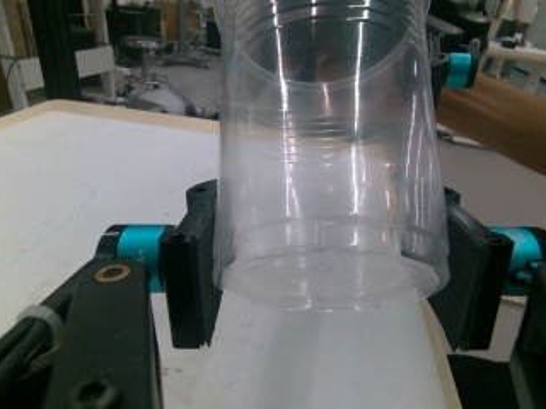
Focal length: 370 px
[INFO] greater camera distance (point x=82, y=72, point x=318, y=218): point x=82, y=72
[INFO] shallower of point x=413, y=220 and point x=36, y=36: point x=413, y=220
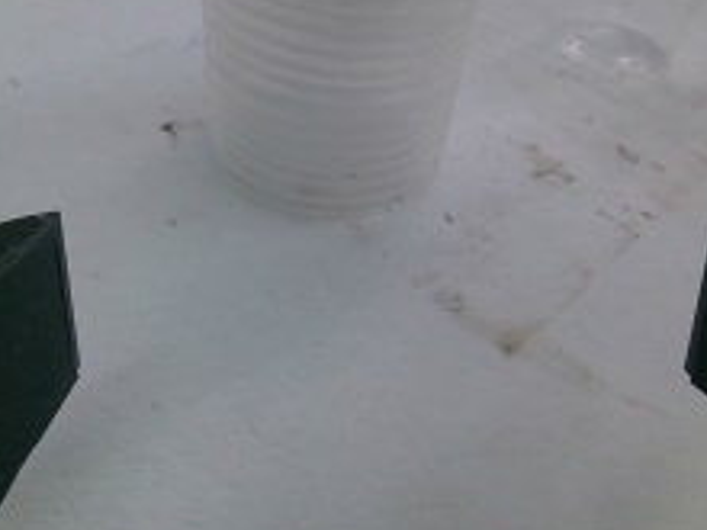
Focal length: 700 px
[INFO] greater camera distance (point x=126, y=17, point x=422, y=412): point x=126, y=17
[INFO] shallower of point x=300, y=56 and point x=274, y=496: point x=274, y=496
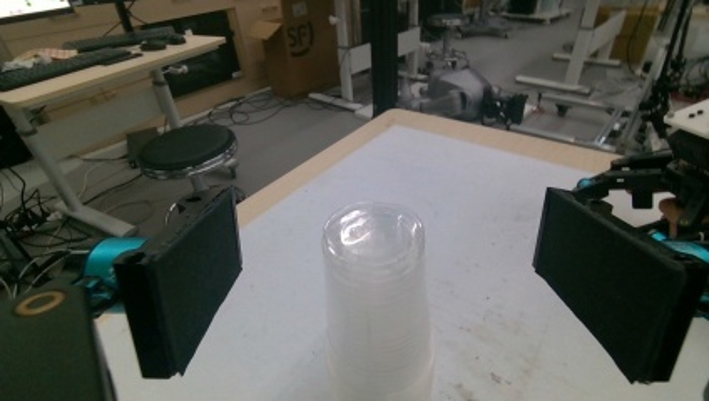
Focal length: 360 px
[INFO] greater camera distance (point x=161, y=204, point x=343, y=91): point x=343, y=91
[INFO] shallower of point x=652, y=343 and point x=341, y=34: point x=652, y=343
